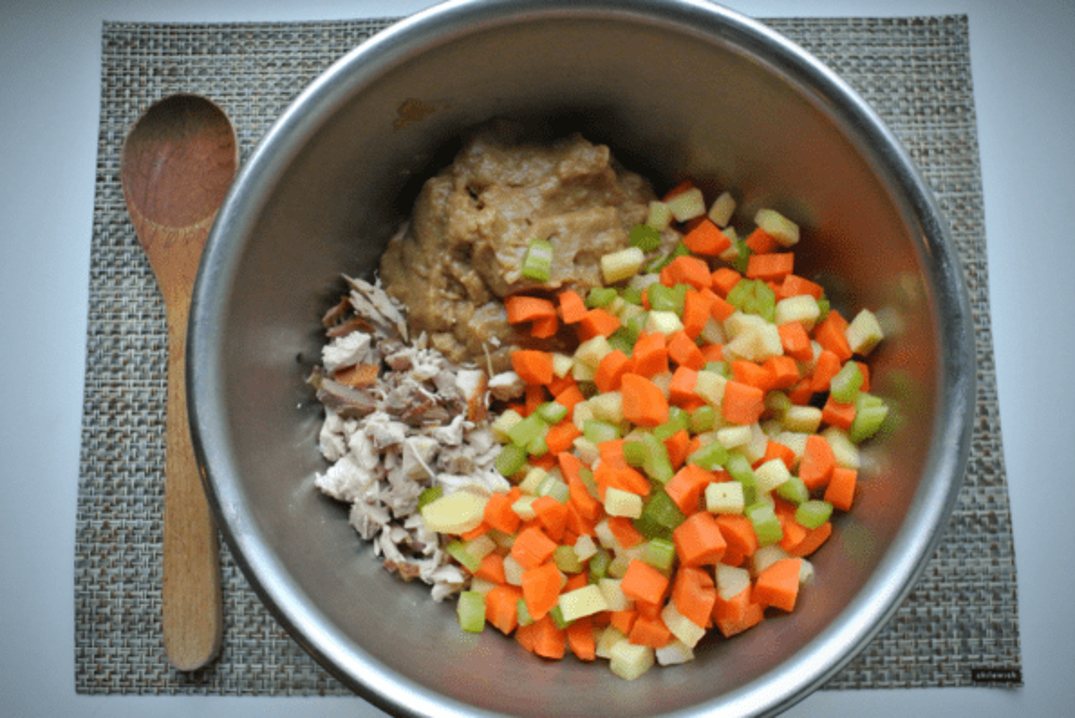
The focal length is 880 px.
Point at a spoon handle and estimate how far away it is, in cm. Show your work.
Pixel: (186, 527)
Edges: (172, 302), (194, 668)
Size in pixels = √((194 − 172)² + (668 − 302)²) = 367 px
Physical size ≈ 18.8 cm
Distance = focal length × physical size ÷ size in pixels = 880 × 18.8 ÷ 367 = 45.1 cm
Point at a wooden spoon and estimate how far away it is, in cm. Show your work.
Pixel: (176, 241)
Edges: (176, 94), (192, 670)
Size in pixels = √((192 − 176)² + (670 − 94)²) = 576 px
Physical size ≈ 30.2 cm
Distance = focal length × physical size ÷ size in pixels = 880 × 30.2 ÷ 576 = 46.1 cm
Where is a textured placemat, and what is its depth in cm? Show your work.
Pixel: (132, 364)
Edges: (89, 371), (992, 357)
Size in pixels = √((992 − 89)² + (371 − 357)²) = 903 px
Physical size ≈ 48.7 cm
Distance = focal length × physical size ÷ size in pixels = 880 × 48.7 ÷ 903 = 47.5 cm
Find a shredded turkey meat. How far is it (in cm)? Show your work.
Pixel: (401, 429)
Edges: (362, 281), (438, 599)
Size in pixels = √((438 − 362)² + (599 − 281)²) = 327 px
Physical size ≈ 16.1 cm
Distance = focal length × physical size ÷ size in pixels = 880 × 16.1 ÷ 327 = 43.3 cm
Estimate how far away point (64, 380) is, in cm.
50.3
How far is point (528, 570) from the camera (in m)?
0.406
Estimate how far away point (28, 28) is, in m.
0.520
